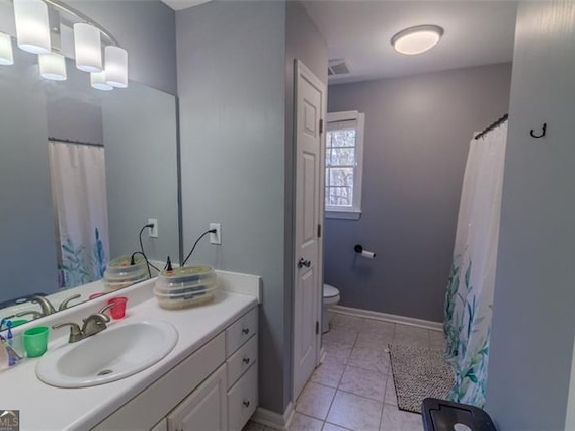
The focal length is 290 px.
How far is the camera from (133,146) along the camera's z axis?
5.16 feet

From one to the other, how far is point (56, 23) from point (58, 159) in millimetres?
552

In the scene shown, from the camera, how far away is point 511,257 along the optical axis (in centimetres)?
101

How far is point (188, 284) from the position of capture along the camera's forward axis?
148 centimetres

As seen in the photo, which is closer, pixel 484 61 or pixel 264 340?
pixel 264 340

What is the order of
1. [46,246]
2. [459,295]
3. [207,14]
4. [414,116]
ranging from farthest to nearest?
[414,116]
[459,295]
[207,14]
[46,246]

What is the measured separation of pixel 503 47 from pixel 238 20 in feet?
6.41

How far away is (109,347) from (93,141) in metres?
0.96

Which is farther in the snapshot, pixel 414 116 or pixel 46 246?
pixel 414 116

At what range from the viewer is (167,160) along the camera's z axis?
5.61 feet

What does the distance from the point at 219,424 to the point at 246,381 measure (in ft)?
0.83

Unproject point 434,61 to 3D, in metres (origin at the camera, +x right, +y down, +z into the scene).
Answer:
(1.22, -1.28, 2.40)

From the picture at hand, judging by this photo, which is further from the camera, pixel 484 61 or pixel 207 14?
pixel 484 61

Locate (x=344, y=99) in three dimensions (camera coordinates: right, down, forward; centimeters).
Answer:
(58, -118, 292)

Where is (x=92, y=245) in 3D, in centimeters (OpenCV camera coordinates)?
(-94, 14, 136)

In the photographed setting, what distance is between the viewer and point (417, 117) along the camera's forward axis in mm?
2683

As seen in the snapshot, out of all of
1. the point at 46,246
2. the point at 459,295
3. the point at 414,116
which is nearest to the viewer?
the point at 46,246

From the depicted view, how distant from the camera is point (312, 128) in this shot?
6.21 feet

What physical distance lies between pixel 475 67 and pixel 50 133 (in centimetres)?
306

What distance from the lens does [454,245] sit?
2632mm

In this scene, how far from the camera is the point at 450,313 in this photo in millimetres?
2530

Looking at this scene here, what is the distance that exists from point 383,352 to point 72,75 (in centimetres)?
277

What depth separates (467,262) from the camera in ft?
7.16
